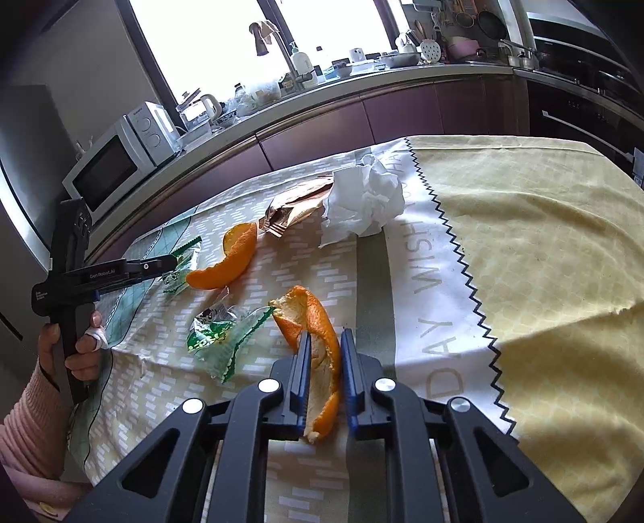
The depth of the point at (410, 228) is 177 millimetres.
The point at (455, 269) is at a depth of 141 millimetres.
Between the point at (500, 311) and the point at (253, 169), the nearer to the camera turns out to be the point at (500, 311).
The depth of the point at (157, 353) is 179 millimetres.
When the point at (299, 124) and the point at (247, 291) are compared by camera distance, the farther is the point at (299, 124).
